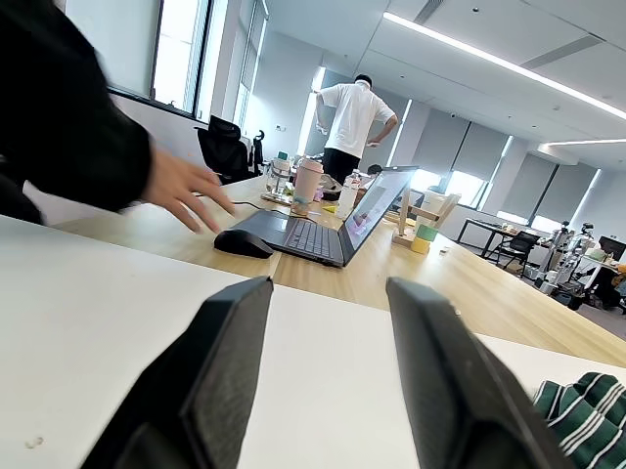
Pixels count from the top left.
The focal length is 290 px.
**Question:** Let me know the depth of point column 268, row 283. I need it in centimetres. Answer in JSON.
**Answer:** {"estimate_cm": 9.7}

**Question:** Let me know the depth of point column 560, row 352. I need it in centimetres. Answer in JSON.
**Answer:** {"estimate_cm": 47.1}

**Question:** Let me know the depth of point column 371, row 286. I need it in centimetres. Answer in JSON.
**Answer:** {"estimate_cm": 49.1}

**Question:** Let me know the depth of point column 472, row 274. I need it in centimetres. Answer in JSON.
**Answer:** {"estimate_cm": 81.8}

